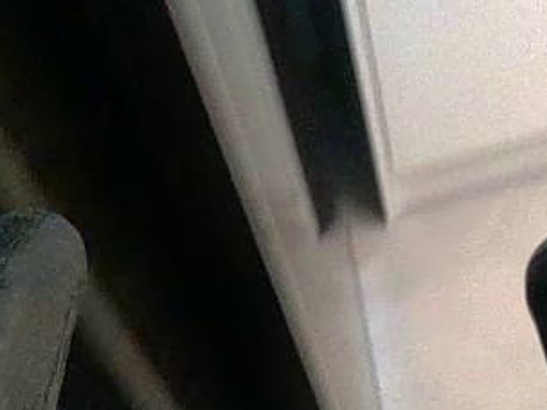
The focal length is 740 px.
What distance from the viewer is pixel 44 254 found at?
0.294 feet

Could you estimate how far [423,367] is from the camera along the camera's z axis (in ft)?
2.930

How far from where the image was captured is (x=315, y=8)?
94.2 cm

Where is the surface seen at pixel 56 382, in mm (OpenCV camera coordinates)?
(-27, 22, 91)

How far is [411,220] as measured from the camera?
3.568 feet

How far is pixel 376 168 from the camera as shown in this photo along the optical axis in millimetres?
1026

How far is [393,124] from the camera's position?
96.9 cm

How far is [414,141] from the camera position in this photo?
989mm

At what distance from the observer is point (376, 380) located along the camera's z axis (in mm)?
901

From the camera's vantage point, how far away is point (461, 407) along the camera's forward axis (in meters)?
0.845
